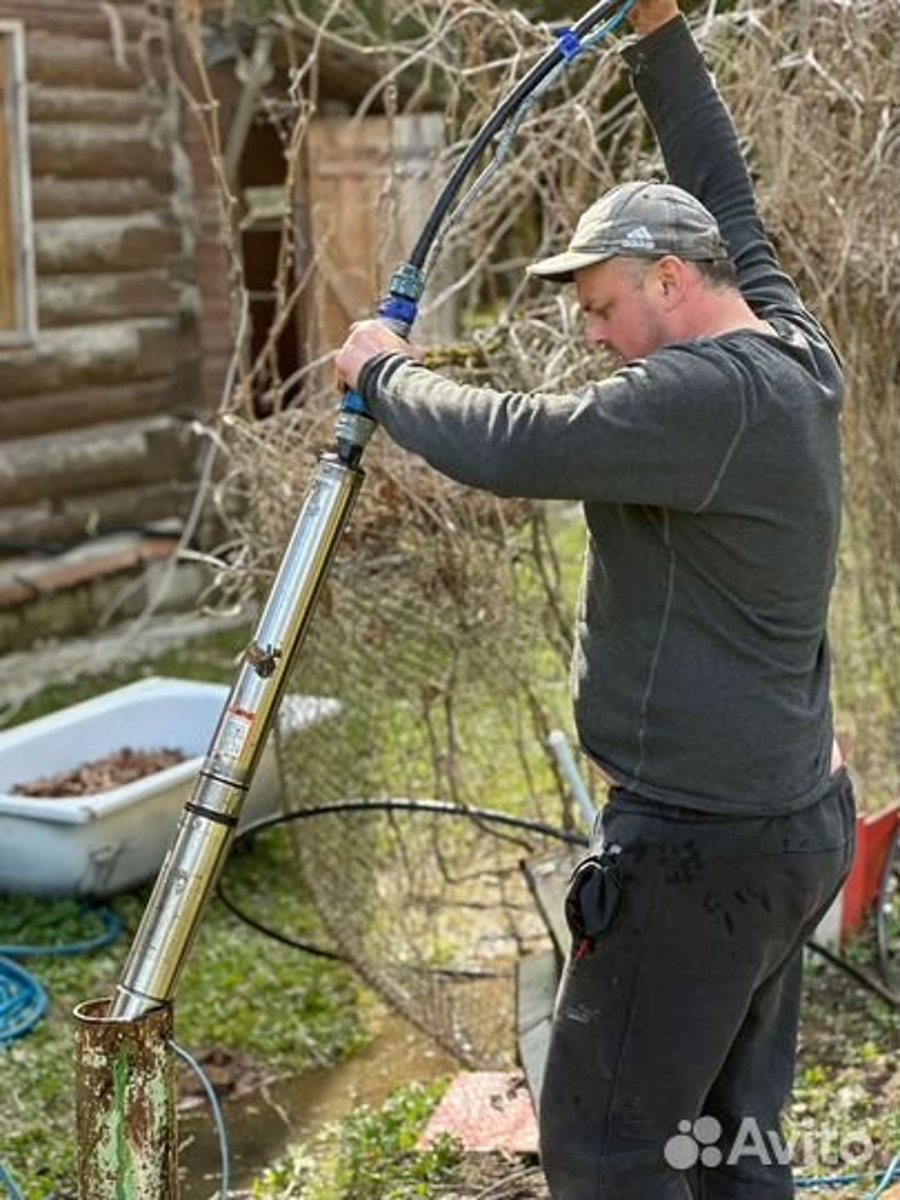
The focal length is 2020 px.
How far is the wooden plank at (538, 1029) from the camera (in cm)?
496.9
